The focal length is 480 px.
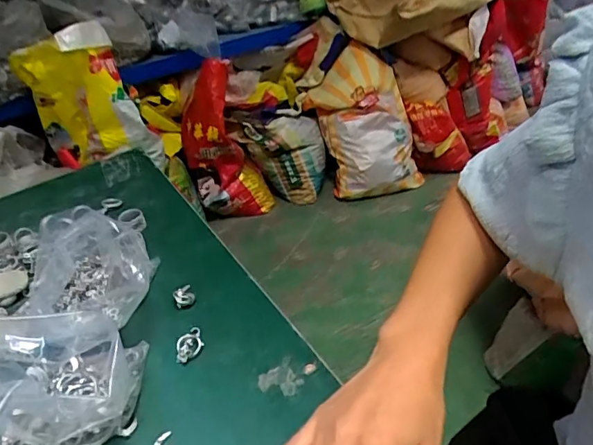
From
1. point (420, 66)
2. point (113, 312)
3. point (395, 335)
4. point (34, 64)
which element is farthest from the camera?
point (420, 66)

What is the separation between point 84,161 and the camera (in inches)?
57.96

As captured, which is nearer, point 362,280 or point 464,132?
point 362,280

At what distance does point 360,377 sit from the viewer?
31.9 centimetres

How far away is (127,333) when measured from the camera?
41.6 cm

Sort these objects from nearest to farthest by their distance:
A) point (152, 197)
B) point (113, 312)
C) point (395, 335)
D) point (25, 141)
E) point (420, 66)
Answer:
1. point (395, 335)
2. point (113, 312)
3. point (152, 197)
4. point (25, 141)
5. point (420, 66)

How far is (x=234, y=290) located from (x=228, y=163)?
1.319m

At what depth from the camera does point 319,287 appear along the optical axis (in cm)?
153.0

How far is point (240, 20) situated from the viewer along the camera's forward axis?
5.460ft

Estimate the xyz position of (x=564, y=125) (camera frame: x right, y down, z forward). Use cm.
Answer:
(14.6, -5.3, 25.9)

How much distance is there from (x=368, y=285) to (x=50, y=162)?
116.4 cm

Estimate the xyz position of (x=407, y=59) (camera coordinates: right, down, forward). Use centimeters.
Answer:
(40.4, -59.0, 173.5)

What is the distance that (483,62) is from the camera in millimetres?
1747

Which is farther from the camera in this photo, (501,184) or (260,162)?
(260,162)

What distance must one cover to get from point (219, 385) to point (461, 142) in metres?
1.705

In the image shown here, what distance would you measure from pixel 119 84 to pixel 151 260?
1.145 meters

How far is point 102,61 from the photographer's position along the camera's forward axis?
54.22 inches

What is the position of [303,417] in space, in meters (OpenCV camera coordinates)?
(0.005, 0.142, 0.348)

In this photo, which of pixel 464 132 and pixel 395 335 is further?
pixel 464 132

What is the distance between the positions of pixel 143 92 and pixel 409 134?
982 millimetres

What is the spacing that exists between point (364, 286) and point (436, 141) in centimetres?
68.1

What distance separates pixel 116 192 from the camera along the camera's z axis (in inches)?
24.32

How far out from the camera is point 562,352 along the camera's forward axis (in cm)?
95.3
